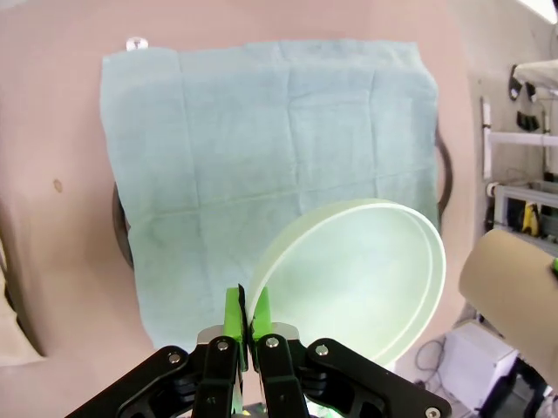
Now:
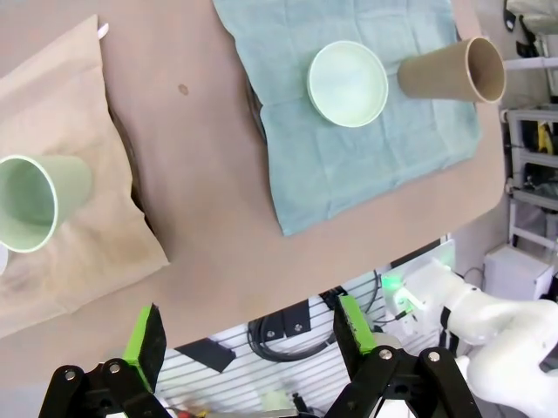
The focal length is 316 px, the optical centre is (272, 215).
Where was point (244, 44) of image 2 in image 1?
[123, 141]
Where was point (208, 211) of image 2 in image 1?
[82, 320]
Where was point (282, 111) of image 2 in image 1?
[165, 228]
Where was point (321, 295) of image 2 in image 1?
hidden
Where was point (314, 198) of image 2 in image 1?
[197, 330]
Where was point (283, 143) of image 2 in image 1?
[163, 266]
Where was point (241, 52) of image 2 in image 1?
[116, 153]
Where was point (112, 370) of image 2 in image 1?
on the gripper
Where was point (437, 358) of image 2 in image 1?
on the gripper
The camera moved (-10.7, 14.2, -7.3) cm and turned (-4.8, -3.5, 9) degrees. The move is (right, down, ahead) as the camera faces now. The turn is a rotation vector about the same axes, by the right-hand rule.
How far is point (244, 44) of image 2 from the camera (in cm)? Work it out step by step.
Match in image 1: (123, 141)
Lens distortion: too large to triangulate
Depth by eye ~ 36.1 cm
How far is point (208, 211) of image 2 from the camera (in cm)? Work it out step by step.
Match in image 1: (82, 320)
Lens distortion: too large to triangulate
Depth by eye ~ 42.6 cm
